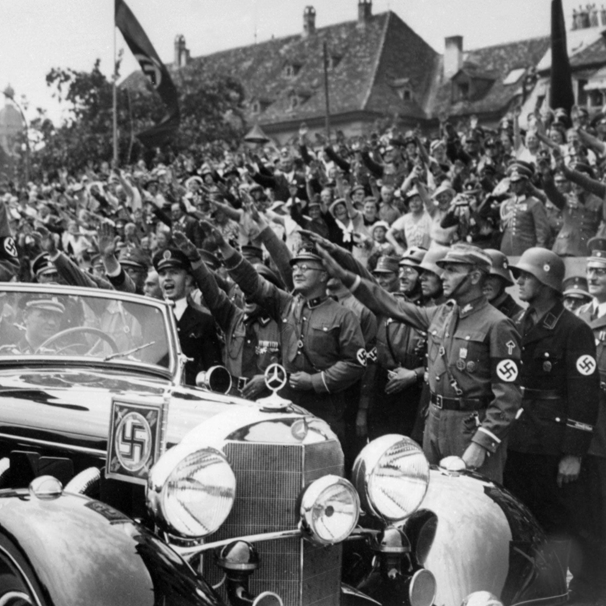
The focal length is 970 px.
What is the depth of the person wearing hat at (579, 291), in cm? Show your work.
Endpoints: (576, 275), (576, 312)
Real size ≈ 25.9 cm
Size in pixels = 312 − 275 = 37 px
Depth = focal length × real size ÷ size in pixels = 970 × 25.9 ÷ 37 = 679.0 cm
